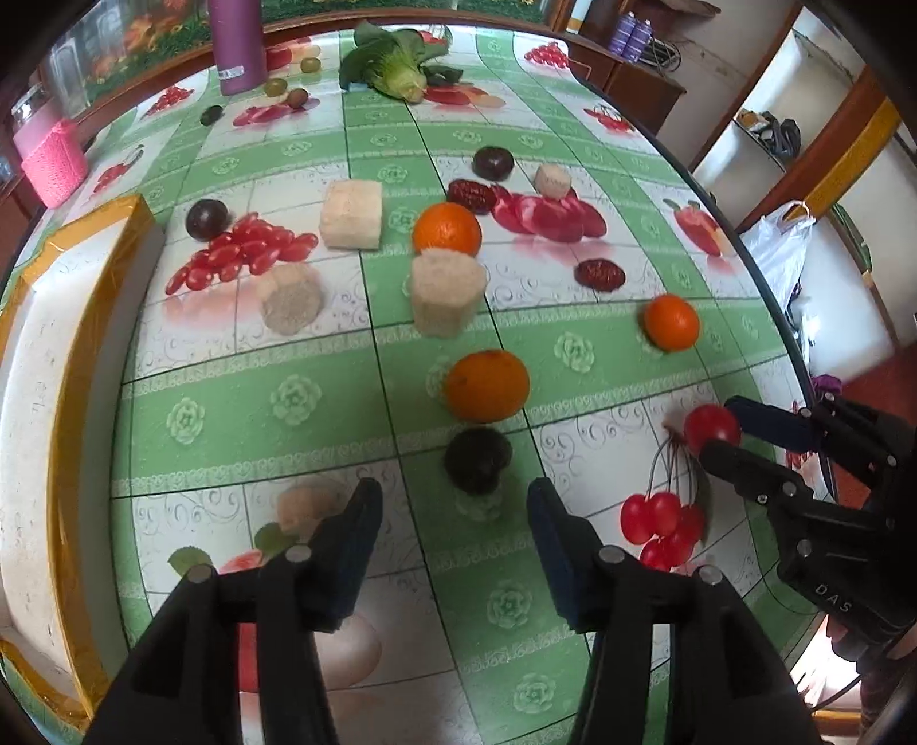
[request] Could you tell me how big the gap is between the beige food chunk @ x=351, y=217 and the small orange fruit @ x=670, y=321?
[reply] 0.15 metres
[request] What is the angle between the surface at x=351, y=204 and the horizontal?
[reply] 26°
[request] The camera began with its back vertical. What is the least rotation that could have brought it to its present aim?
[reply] 65°
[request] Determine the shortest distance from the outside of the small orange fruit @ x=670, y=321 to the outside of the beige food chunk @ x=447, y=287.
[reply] 0.10 metres
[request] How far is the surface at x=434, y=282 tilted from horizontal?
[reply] 5°
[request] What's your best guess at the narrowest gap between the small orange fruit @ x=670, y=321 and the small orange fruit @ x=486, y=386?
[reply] 0.09 metres
